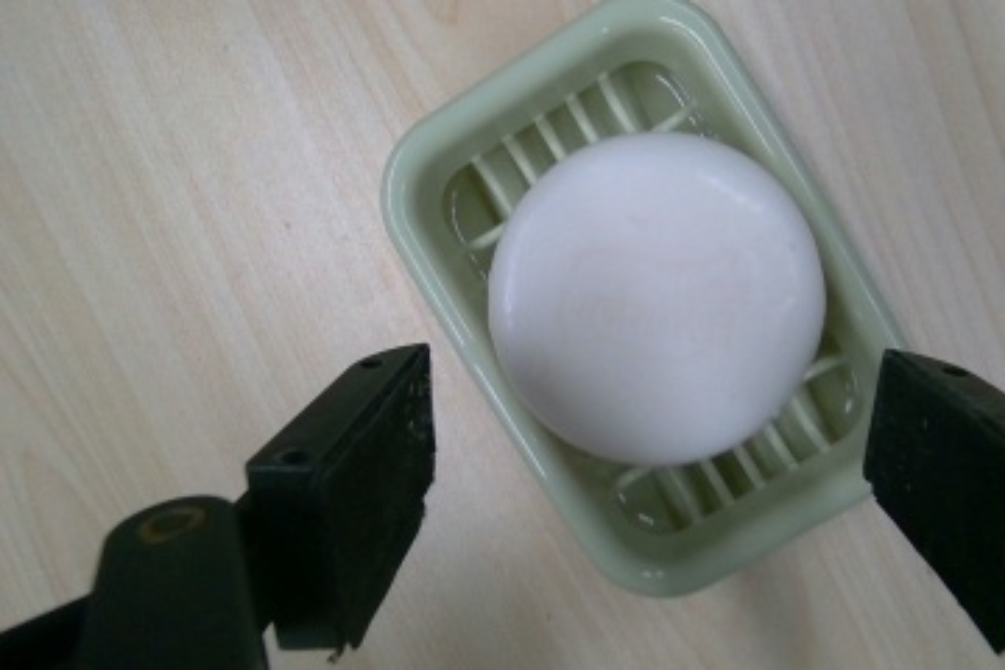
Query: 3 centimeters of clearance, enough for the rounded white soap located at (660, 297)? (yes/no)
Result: No
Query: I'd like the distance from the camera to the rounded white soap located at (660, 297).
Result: I'd estimate 4.3 inches.
